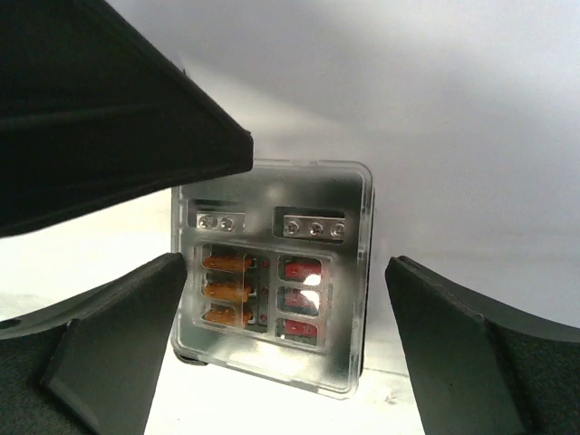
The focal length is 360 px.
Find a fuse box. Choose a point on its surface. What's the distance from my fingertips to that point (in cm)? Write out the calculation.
Where the fingertips would meet: at (277, 265), depth ≈ 14.9 cm
Fuse box: at (273, 237), depth ≈ 14.5 cm
Forward = object depth - fingertip depth = 14.5 - 14.9 = -0.4 cm
Right of the fingertips ≈ -0.1 cm
Down from the fingertips ≈ -1.2 cm
Total distance = √(forward² + right² + down²) = √((-0.4)² + (-0.1)² + (-1.2)²) = 1.3 cm
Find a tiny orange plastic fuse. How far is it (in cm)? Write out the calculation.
Pixel: (222, 263)
Edges: (203, 262), (251, 265)
Size in the image = √((251 - 203)² + (265 - 262)²) = 48 px
Physical size ≈ 2.0 cm
Distance from the camera = focal length · physical size / size in the image = 360 · 2.0 / 48 = 15.0 cm
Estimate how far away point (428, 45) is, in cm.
18.0
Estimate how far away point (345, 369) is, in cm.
14.1
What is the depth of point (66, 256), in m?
0.210
